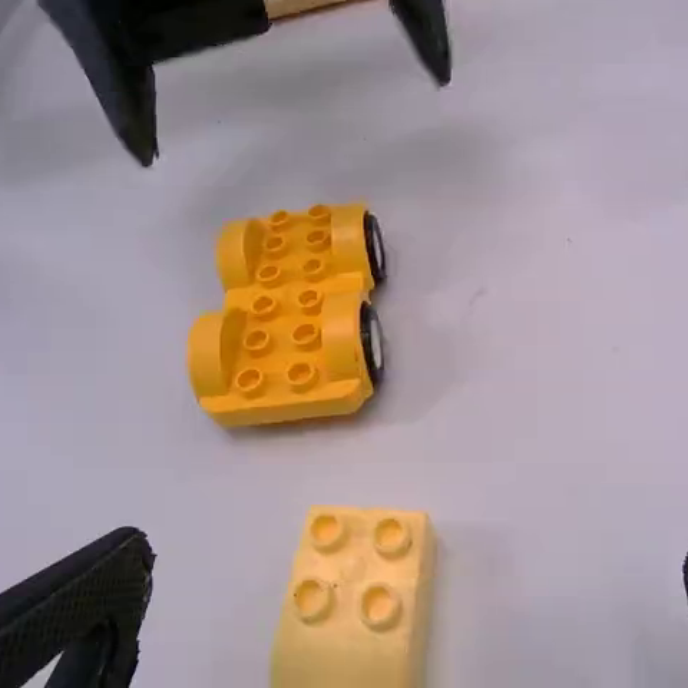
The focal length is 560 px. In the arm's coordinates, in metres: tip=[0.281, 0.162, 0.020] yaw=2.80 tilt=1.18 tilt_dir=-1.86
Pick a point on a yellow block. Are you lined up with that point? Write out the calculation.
Yellow block: pixel (377, 566)
Where the gripper would land if it went straight down: (457, 650)
Error right in the picture ~ -0.017 m
Error up in the picture ~ 0.014 m
Picture right, in the arm's axes = (cos(yaw), sin(yaw)) = (cos(2.80), sin(2.80)) = (-0.942, 0.335)
Picture up, in the arm's axes = (-sin(yaw), cos(yaw)) = (-0.335, -0.942)
Move = error right * picture right + error up * picture up = -0.017 * (-0.942, 0.335) + 0.014 * (-0.335, -0.942) = (0.011, -0.019) m
Goal = tip + move = (0.281, 0.162) + (0.011, -0.019) = (0.292, 0.143) m
Length of the move = sqrt(0.011**2 + (-0.019)**2) = 0.022 m
Lined up (within 0.02 m)? 0.022 >= 0.02, so no
